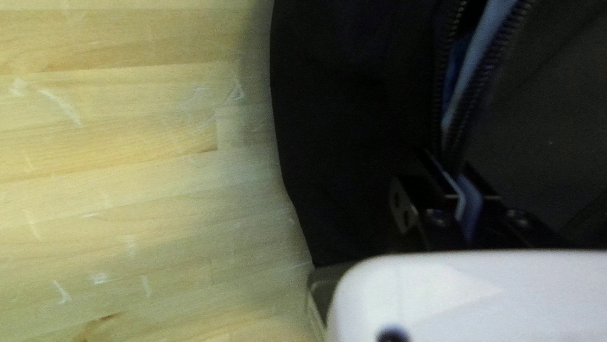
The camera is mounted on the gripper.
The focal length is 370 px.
Q: Work out how far the spot at (489, 259) is from the camera's viewpoint.
a. 16 cm
b. 8 cm
A: b
Q: distance camera the spot at (446, 309)
a. 7 cm
b. 13 cm
c. 24 cm
A: a
Q: Compute the depth of the spot at (107, 9) in camera coordinates.
a. 18 cm
b. 58 cm
c. 32 cm
A: a
Q: Tell me the distance from the camera to the spot at (356, 167).
a. 9 cm
b. 21 cm
A: b
Q: Estimate depth: the spot at (390, 165).
a. 31 cm
b. 20 cm
A: b
Q: How far off is the spot at (356, 167) from the spot at (481, 164)?
a. 33 cm
b. 7 cm
c. 12 cm
d. 20 cm
A: b
Q: What depth does the camera see the spot at (481, 164) at?
a. 7 cm
b. 11 cm
c. 15 cm
d. 22 cm
A: d
Q: If I'm looking through this camera, how far away is the spot at (334, 71)?
a. 39 cm
b. 81 cm
c. 9 cm
d. 19 cm
A: d
